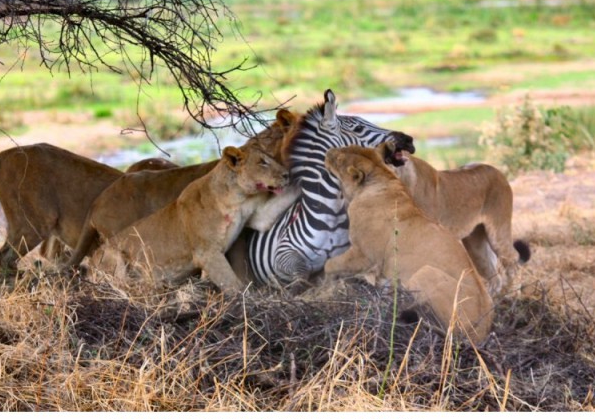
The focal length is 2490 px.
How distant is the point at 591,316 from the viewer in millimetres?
12466

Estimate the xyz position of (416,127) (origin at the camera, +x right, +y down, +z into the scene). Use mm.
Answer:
(1680, -1158, 35162)

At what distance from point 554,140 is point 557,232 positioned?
295 inches

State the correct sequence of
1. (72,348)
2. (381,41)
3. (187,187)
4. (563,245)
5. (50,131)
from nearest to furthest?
(72,348) < (187,187) < (563,245) < (50,131) < (381,41)

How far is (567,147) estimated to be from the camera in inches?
1081

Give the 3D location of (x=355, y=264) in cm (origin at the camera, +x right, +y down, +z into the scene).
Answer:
(29, 28, 1257)

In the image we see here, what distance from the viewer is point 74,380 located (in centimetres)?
1054

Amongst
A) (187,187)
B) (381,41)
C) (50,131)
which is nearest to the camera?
(187,187)

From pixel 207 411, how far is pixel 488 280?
438cm

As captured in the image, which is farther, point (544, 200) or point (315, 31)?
point (315, 31)

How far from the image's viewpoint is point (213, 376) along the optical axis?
10.8 meters

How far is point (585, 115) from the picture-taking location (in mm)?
30919

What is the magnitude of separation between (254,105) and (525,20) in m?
44.8

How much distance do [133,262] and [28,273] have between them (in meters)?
0.91

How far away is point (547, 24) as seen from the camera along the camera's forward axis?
54.9 meters

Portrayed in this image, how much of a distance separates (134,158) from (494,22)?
24.1 meters

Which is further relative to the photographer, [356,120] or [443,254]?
[356,120]

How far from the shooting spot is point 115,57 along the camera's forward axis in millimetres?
44365

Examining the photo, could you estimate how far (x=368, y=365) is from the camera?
34.7 ft

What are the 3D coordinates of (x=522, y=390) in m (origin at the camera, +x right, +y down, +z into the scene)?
(0.97, 0.78, 10.75)

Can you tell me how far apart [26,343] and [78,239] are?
362cm

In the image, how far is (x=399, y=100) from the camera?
4029 centimetres
